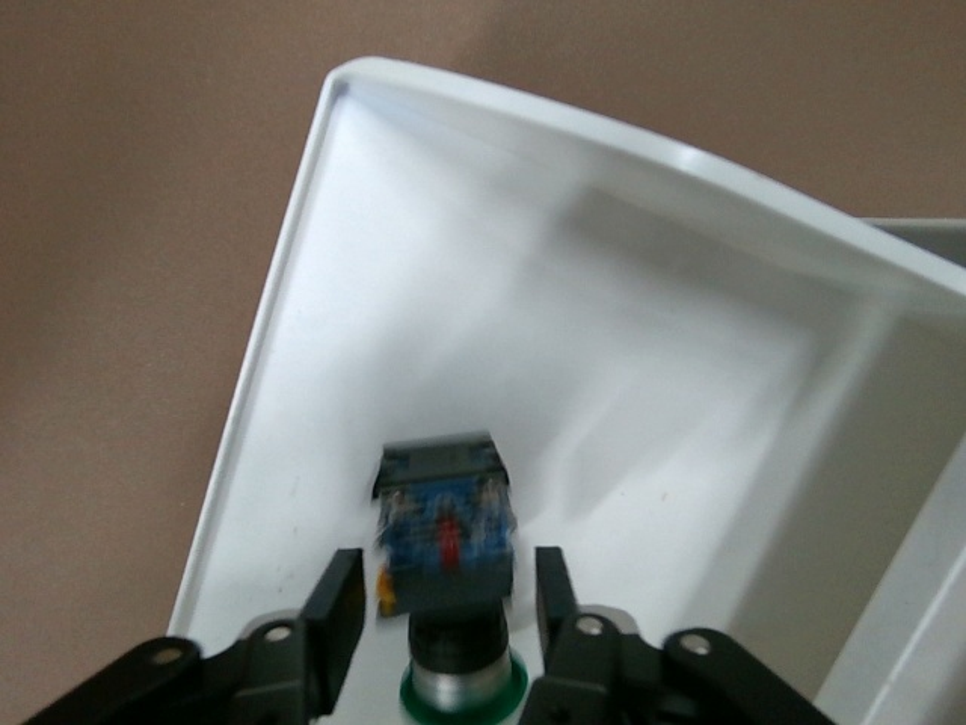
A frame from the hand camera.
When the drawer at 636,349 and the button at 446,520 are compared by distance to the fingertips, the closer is the button.
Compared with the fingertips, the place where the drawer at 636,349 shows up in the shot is higher.
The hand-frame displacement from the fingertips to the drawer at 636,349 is 65 mm to the right, 59 mm up and 53 mm forward.
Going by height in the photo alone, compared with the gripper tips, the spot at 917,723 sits lower.
